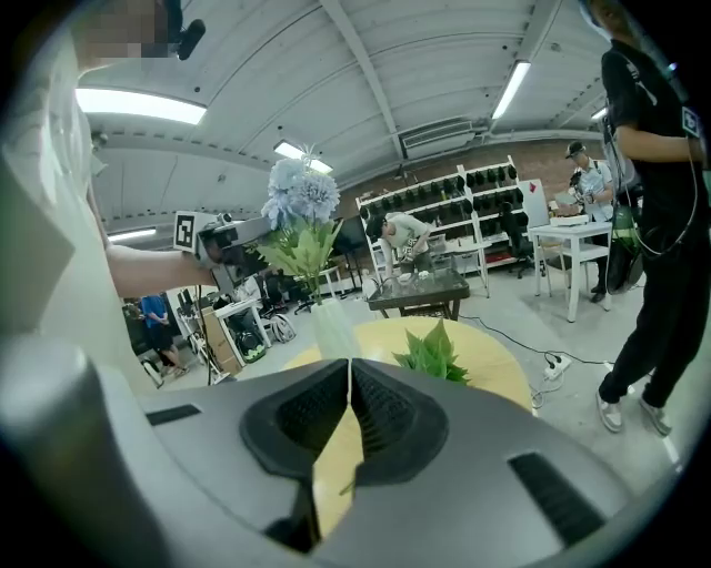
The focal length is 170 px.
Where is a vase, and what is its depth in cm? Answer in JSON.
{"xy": [330, 330], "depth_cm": 25.6}
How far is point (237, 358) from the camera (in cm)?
178.0
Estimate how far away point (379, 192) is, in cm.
337.0
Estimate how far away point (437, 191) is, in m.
2.610
